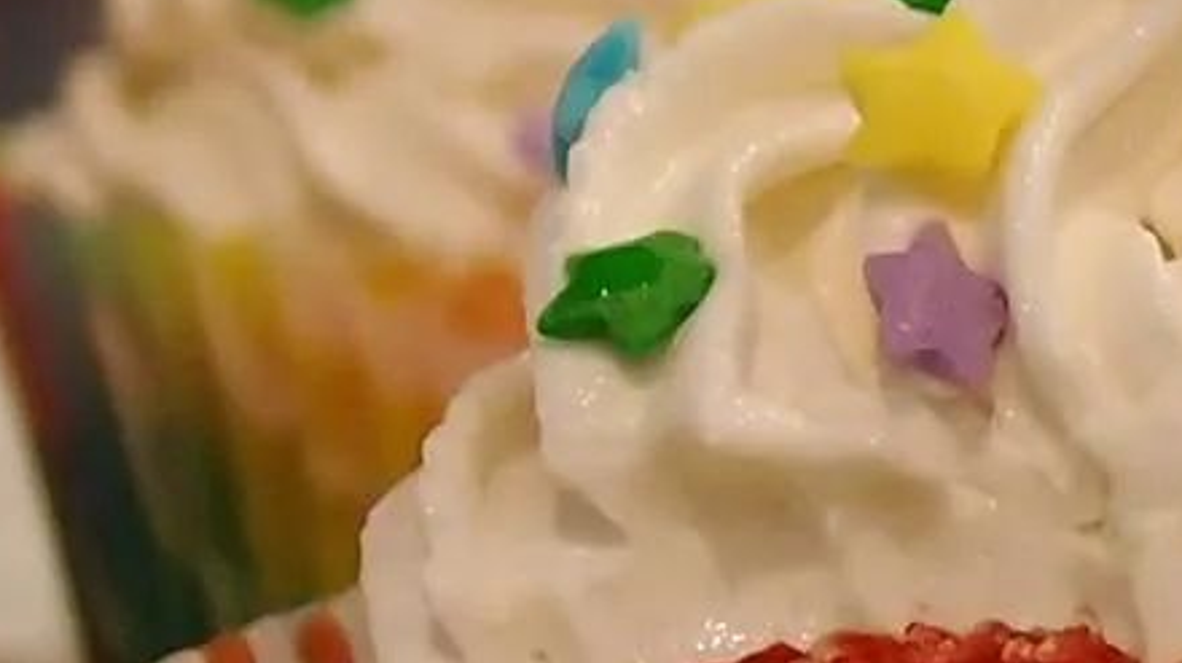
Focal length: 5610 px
I'd like to know the distance between the white frosting swirl at pixel x=1118, y=355 and the pleated paper liner at pixel x=213, y=401. Use centimetres.
10.7

The white frosting swirl at pixel x=1118, y=355 vs the pleated paper liner at pixel x=213, y=401, which is nearer the lens?
white frosting swirl

